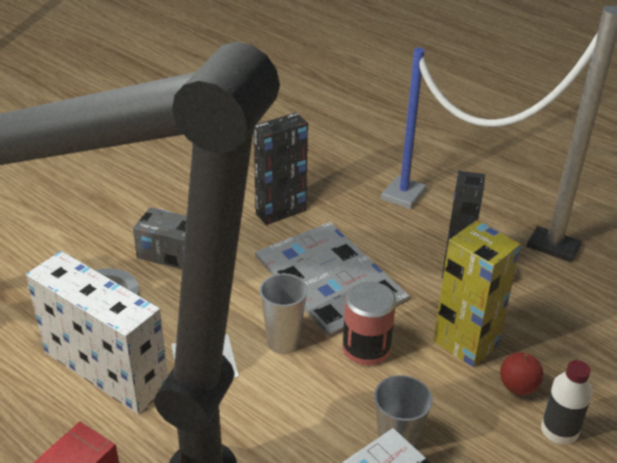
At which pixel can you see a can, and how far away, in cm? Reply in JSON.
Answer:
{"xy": [368, 323], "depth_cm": 125.7}

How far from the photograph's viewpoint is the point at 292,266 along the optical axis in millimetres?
1473

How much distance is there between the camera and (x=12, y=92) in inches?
75.60

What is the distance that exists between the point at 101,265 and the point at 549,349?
2.432 feet

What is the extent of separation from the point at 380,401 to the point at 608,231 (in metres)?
0.64

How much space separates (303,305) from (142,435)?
0.950 ft

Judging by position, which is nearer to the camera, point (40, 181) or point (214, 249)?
point (214, 249)

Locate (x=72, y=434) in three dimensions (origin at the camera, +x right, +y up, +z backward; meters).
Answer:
(-0.266, -0.229, -0.991)

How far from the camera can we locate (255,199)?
157.4cm

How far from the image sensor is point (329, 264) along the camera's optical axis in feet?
4.85

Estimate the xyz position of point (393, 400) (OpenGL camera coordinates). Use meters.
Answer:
(0.118, -0.233, -1.210)

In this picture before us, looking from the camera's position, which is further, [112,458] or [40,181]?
[40,181]

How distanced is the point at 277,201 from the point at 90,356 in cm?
46.7

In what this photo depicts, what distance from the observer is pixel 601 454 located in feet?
3.94

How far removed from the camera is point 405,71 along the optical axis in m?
2.03

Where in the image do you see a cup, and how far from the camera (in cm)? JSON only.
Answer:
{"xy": [283, 316], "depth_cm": 127.1}

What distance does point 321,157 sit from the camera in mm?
1746

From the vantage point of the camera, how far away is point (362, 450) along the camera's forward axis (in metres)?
1.09

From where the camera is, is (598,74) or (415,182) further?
(415,182)
